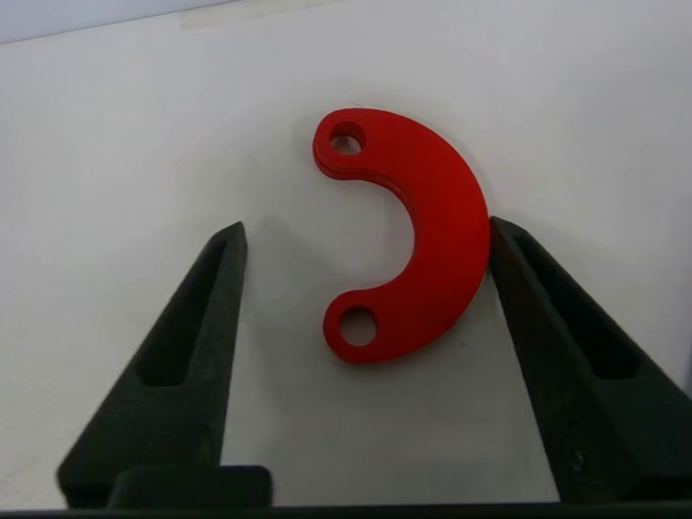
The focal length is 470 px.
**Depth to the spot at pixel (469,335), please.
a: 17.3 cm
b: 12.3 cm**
b: 12.3 cm

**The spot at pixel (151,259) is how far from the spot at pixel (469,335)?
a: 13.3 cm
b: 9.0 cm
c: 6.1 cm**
b: 9.0 cm

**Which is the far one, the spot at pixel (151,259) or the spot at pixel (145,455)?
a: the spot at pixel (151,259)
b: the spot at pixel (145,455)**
a: the spot at pixel (151,259)

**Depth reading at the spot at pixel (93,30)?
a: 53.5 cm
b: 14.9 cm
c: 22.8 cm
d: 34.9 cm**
b: 14.9 cm

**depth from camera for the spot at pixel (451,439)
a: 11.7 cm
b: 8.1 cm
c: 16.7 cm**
a: 11.7 cm

